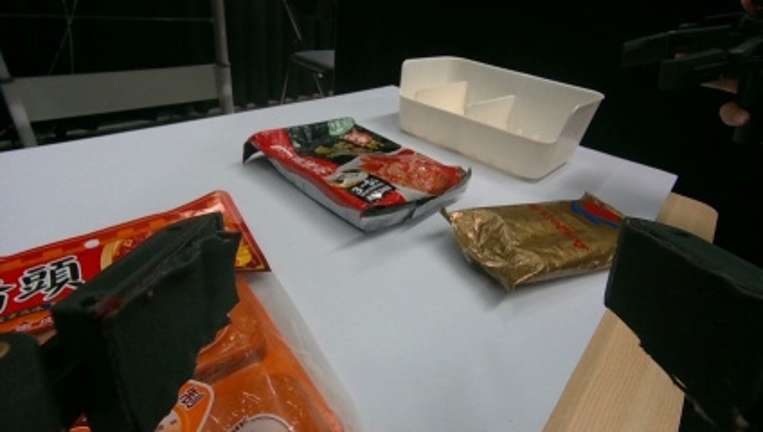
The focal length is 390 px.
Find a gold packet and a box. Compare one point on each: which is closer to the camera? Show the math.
Gold packet: pixel (533, 242), depth ≈ 30.2 cm
Box: pixel (506, 116), depth ≈ 55.6 cm
Compare the depths: 30.2 < 55.6
Closer to the camera: gold packet
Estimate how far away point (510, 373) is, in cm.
22.4
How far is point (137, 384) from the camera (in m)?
0.057
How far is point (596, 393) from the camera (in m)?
0.233
